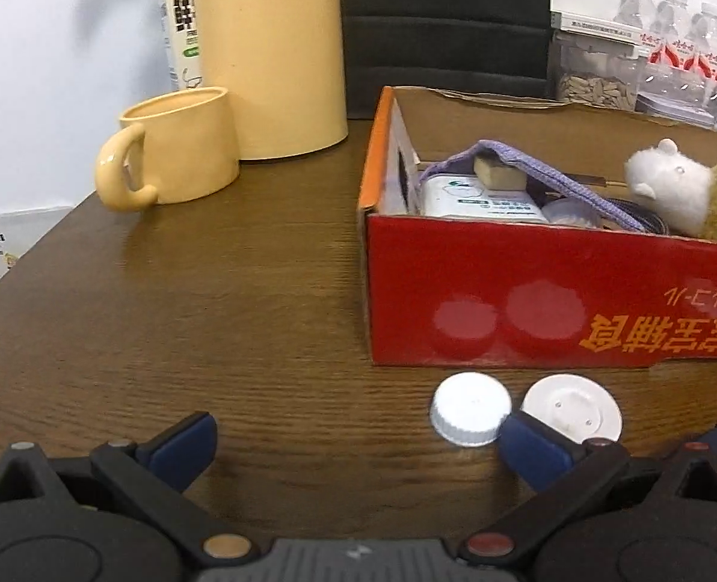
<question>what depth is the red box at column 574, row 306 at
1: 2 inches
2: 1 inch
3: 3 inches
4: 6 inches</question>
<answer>4</answer>
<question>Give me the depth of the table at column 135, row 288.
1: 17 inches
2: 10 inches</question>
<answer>2</answer>
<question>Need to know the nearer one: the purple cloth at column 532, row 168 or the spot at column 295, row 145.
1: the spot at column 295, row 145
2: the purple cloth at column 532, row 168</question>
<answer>2</answer>
